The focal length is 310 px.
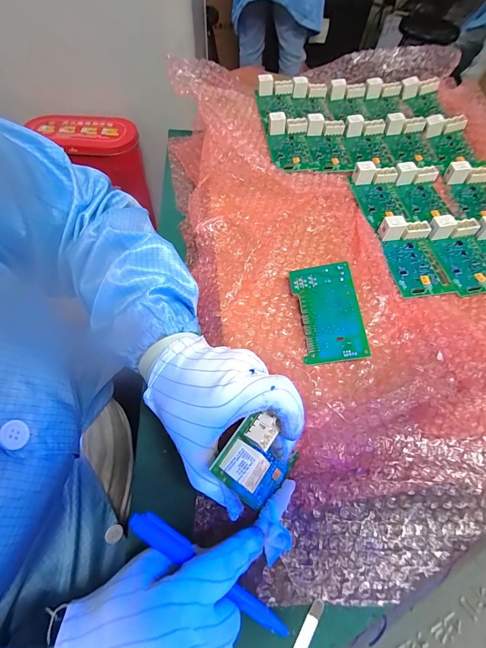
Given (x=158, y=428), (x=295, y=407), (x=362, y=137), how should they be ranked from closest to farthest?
(x=295, y=407) → (x=158, y=428) → (x=362, y=137)

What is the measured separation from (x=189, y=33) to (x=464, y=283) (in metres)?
0.941

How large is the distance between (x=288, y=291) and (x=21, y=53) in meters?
1.217

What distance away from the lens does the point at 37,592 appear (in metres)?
0.305

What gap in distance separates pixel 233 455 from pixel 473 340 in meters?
0.248

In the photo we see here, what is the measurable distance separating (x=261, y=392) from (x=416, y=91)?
1.899ft

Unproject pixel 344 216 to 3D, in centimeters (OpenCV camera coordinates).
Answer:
(12.3, -13.0, 37.6)

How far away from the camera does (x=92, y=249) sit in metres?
0.288

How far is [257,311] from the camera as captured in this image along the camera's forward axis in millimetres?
312

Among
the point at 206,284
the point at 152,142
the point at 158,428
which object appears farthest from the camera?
the point at 152,142

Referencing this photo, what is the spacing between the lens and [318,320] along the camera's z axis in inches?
11.79

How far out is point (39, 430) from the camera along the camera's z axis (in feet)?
0.755

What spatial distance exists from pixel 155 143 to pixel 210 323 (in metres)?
0.987

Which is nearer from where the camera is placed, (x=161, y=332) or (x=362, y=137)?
(x=161, y=332)

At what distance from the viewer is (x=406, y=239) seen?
36.3cm

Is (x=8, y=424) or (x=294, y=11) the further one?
(x=294, y=11)

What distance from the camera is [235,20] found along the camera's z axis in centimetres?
159.2

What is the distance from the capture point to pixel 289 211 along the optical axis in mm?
349

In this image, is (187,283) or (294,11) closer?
(187,283)

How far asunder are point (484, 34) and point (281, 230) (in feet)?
7.608

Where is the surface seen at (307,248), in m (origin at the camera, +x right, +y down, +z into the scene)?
(0.074, -0.086, 0.354)

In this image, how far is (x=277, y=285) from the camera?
1.085 ft

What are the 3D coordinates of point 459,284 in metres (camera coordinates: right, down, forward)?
(0.235, -0.043, 0.338)
